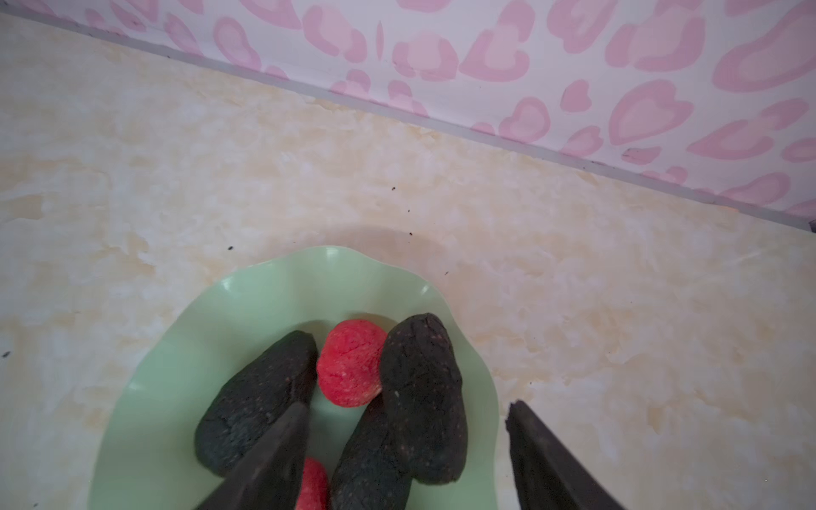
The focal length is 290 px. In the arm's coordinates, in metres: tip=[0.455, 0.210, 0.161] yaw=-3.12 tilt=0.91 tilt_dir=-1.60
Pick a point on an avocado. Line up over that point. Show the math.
Avocado: pixel (424, 388)
Spot straight below the gripper: (394, 411)
Error right in the picture: about 0.016 m
Error up in the picture: about 0.011 m
Picture right, in the arm's axes = (cos(yaw), sin(yaw)) = (cos(-3.12), sin(-3.12)) = (-1.000, -0.022)
Picture up, in the arm's axes = (-sin(yaw), cos(yaw)) = (0.022, -1.000)
Move = error right * picture right + error up * picture up = 0.016 * (-1.000, -0.022) + 0.011 * (0.022, -1.000) = (-0.016, -0.011) m
Target = tip + move = (0.455, 0.210) + (-0.016, -0.011) = (0.439, 0.199) m
Length of the move = sqrt((-0.016)^2 + (-0.011)^2) = 0.019 m
Lined up to begin with (within 0.02 m)? 0.019 < 0.02, so yes
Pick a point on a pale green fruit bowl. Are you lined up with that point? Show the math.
Pale green fruit bowl: pixel (264, 283)
Spot straight below the gripper: (394, 411)
Error right in the picture: about -0.091 m
Error up in the picture: about 0.077 m
Picture right, in the arm's axes = (cos(yaw), sin(yaw)) = (cos(-3.12), sin(-3.12)) = (-1.000, -0.022)
Picture up, in the arm's axes = (-sin(yaw), cos(yaw)) = (0.022, -1.000)
Move = error right * picture right + error up * picture up = -0.091 * (-1.000, -0.022) + 0.077 * (0.022, -1.000) = (0.093, -0.075) m
Target = tip + move = (0.455, 0.210) + (0.093, -0.075) = (0.548, 0.135) m
Length of the move = sqrt(0.093^2 + (-0.075)^2) = 0.119 m
Lined up (within 0.02 m)? 0.119 >= 0.02, so no
